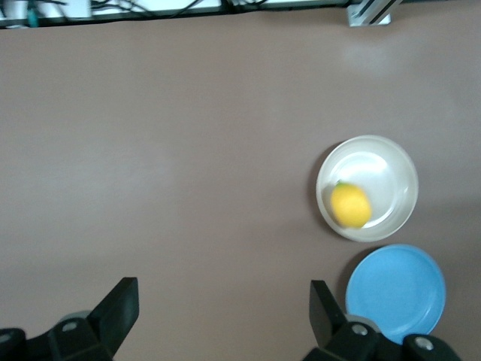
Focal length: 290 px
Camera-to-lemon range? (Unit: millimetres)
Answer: Maybe 510 mm.
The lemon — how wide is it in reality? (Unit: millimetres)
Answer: Around 68 mm across.
